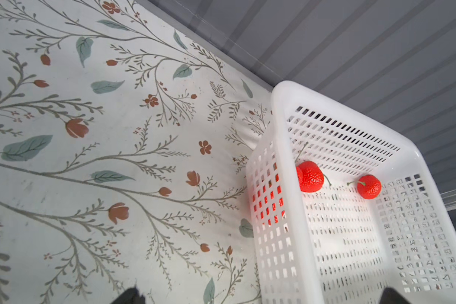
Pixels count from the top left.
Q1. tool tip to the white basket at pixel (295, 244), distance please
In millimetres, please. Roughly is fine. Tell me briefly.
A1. The white basket lies roughly 79 millimeters from the fingertips.

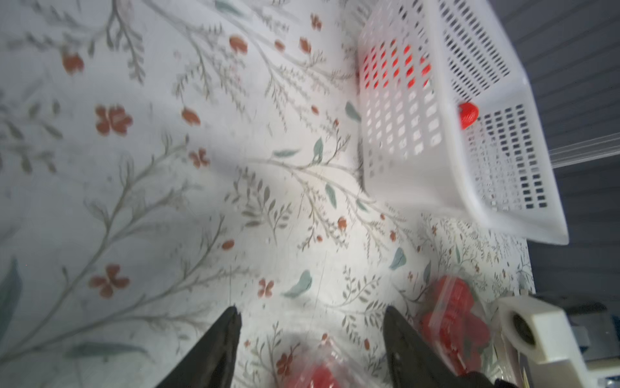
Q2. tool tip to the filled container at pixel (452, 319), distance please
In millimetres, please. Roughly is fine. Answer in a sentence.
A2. The filled container at pixel (452, 319) lies roughly 199 millimeters from the fingertips.

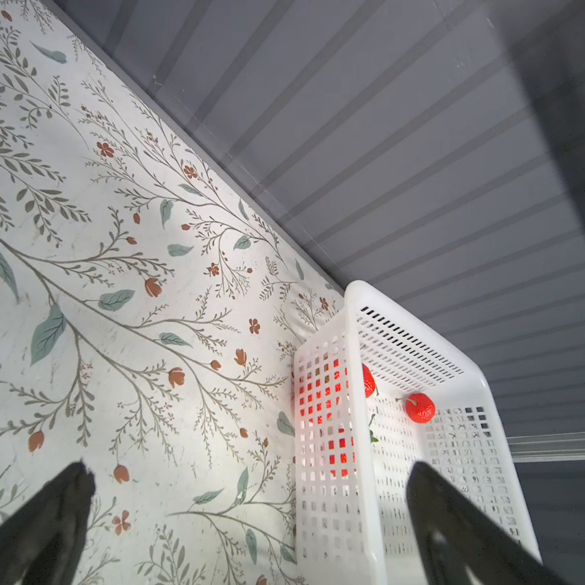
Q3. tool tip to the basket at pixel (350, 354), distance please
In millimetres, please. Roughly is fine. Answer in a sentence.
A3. The basket at pixel (350, 354) lies roughly 184 millimeters from the fingertips.

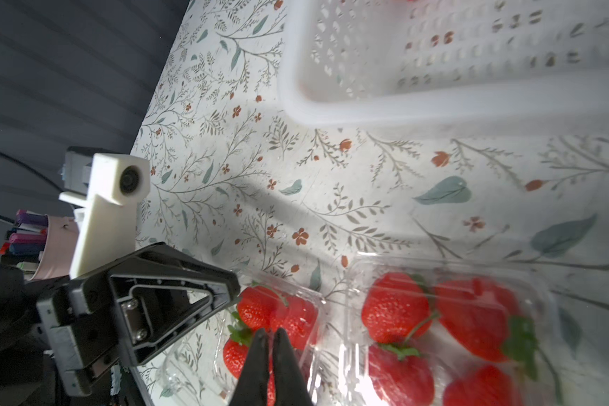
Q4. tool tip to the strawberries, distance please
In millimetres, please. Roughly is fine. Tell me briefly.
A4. The strawberries lie roughly 92 millimeters from the fingertips.

